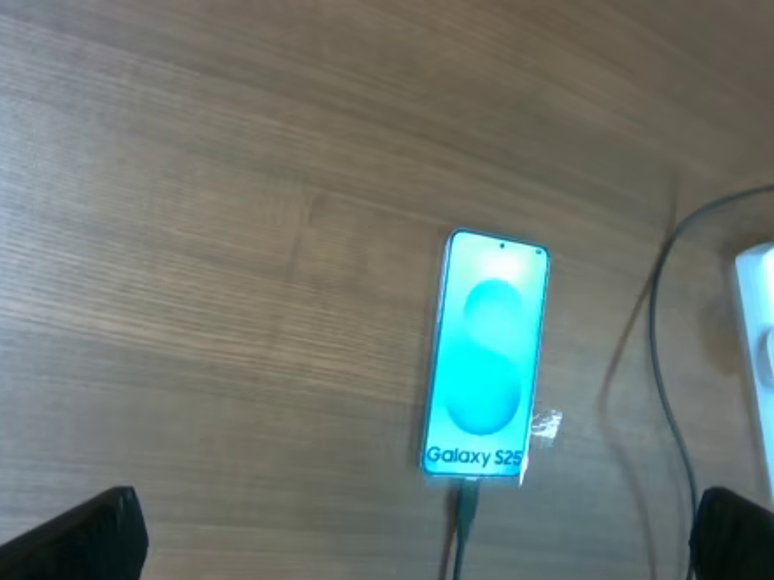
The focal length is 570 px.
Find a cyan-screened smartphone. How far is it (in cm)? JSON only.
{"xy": [496, 268], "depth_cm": 34.7}
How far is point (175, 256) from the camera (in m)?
0.286
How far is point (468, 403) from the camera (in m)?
0.340
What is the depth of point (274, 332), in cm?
30.5
